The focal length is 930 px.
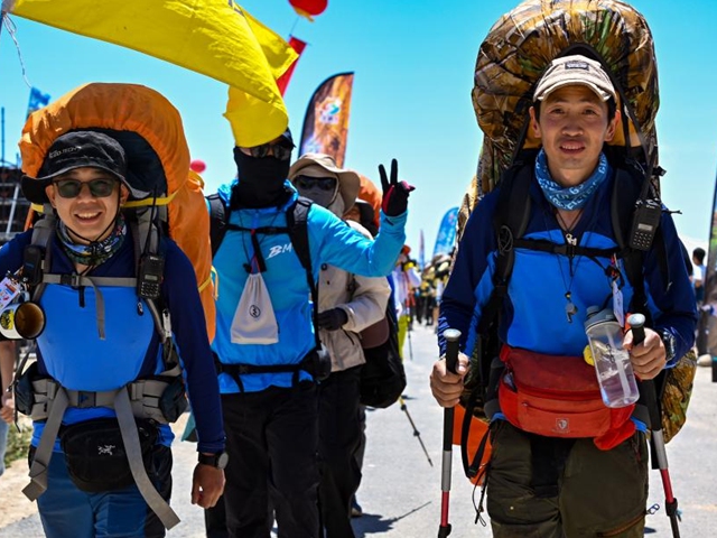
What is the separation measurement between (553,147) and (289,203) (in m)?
1.92

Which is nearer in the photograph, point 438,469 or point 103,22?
point 103,22

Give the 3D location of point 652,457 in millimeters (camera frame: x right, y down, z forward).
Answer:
(1084, 696, 3453)

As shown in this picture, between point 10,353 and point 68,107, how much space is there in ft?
9.68

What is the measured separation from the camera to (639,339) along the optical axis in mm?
2980

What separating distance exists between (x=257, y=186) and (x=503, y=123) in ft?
5.14

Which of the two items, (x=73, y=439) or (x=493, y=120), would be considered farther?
(x=493, y=120)

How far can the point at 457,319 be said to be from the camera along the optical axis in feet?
11.3

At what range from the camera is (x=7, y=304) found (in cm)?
316

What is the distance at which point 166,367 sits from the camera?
10.8 ft

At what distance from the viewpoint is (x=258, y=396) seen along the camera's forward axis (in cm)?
464

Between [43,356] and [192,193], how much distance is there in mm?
897

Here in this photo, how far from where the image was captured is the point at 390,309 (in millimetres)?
6881

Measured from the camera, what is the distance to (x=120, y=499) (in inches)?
124

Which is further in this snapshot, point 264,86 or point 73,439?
point 264,86

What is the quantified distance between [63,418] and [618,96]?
91.3 inches

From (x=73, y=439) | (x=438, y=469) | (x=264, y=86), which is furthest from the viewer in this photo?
(x=438, y=469)

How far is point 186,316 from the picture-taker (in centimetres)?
322

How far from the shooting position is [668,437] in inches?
146

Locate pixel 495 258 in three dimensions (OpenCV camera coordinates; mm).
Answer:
(500, -39, 3401)

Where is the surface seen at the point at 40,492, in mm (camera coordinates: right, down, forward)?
(-1072, 755, 3103)

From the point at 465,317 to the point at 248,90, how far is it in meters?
1.22

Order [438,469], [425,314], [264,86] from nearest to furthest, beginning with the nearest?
[264,86] → [438,469] → [425,314]
